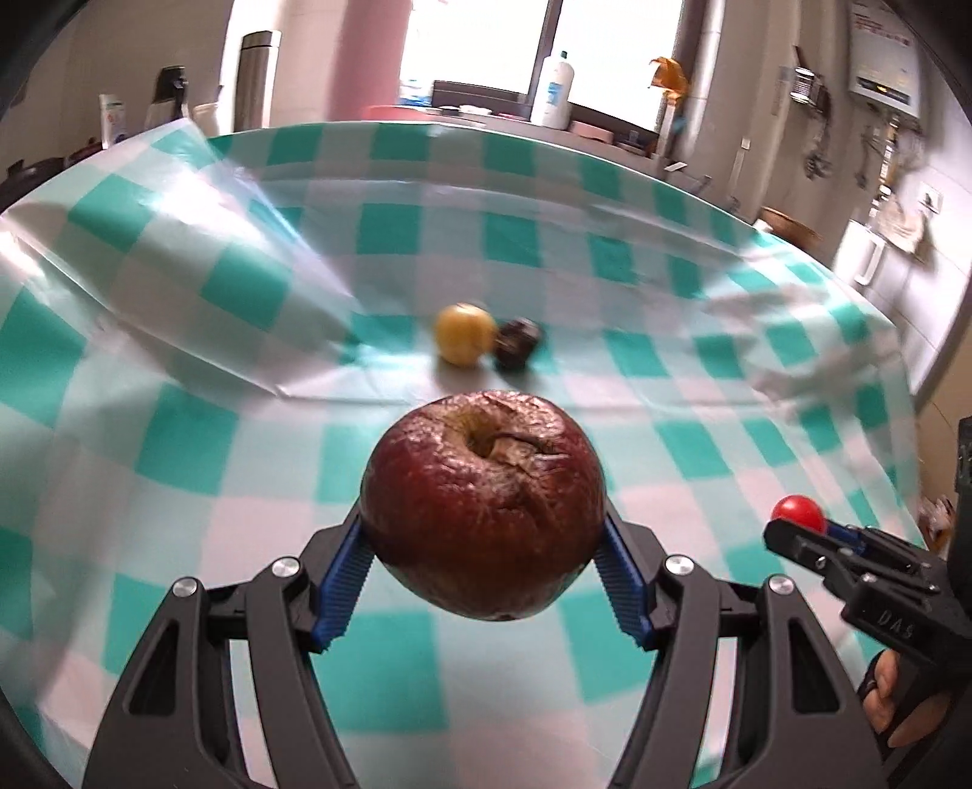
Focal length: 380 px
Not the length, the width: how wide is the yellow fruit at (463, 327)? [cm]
4.4

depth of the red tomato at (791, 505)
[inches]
5.4

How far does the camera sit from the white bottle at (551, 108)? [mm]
770

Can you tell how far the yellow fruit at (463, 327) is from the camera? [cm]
25.7

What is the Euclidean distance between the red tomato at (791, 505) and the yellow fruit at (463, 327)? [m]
0.232

